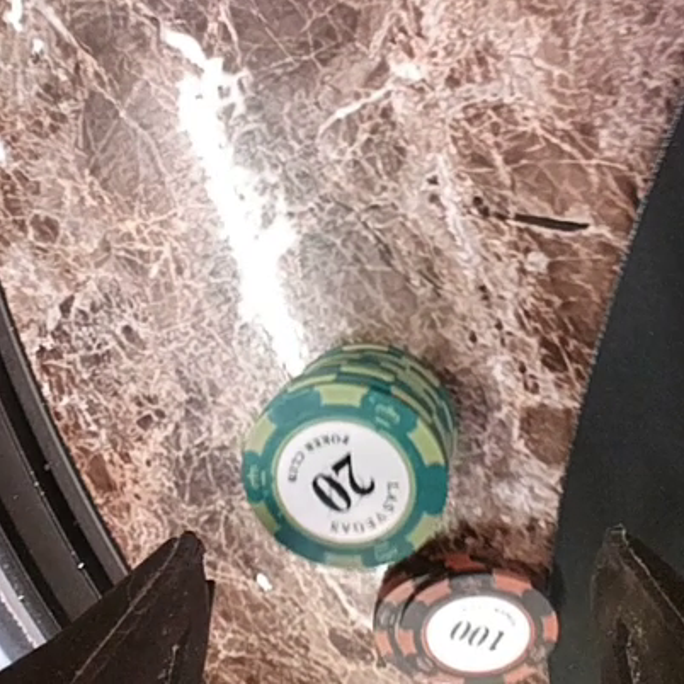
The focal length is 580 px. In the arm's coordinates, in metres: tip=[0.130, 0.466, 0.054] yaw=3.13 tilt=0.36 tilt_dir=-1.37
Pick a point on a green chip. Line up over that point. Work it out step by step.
Green chip: at (344, 470)
Going straight down, the gripper lands at: (406, 541)
Offset right in the picture ~ -0.011 m
Offset up in the picture ~ 0.015 m
Picture right, in the arm's axes = (cos(yaw), sin(yaw)) = (cos(3.13), sin(3.13)) = (-1.000, 0.012)
Picture up, in the arm's axes = (-sin(yaw), cos(yaw)) = (-0.012, -1.000)
Move = offset right * picture right + offset up * picture up = -0.011 * (-1.000, 0.012) + 0.015 * (-0.012, -1.000) = (0.011, -0.015) m
Goal = tip + move = (0.130, 0.466) + (0.011, -0.015) = (0.141, 0.451) m
Distance to move = sqrt(0.011**2 + (-0.015)**2) = 0.019 m
Already lined up (within 0.02 m)? 0.019 < 0.02, so yes
